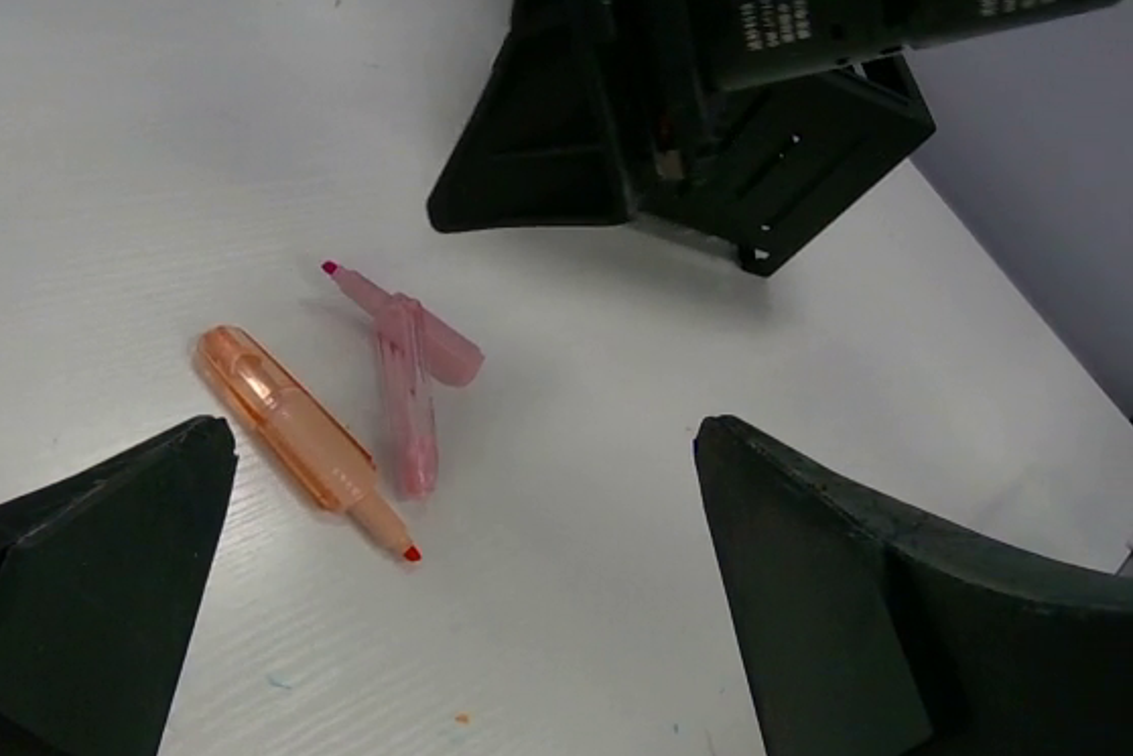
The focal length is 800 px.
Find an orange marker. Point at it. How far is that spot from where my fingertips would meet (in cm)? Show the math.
Where the fingertips would meet: pixel (461, 431), depth ≈ 14.9 cm
Orange marker: pixel (277, 409), depth ≈ 29.6 cm
Ahead = object depth - fingertip depth = 29.6 - 14.9 = 14.7 cm
Right of the fingertips ≈ -7.4 cm
Down from the fingertips ≈ 0.8 cm
Distance = √(ahead² + right² + down²) = √(14.7² + (-7.4)² + 0.8²) = 16.5 cm
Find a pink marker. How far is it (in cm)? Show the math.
Location: (398, 324)
Edge pixels: (397, 295), (415, 497)
Size in pixels = √((415 - 397)² + (497 - 295)²) = 203 px
Real size ≈ 8.5 cm
Depth = focal length · real size / size in pixels = 800 · 8.5 / 203 = 33.5 cm
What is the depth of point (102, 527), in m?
0.103
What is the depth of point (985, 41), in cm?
67.0
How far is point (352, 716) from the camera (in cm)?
26.2
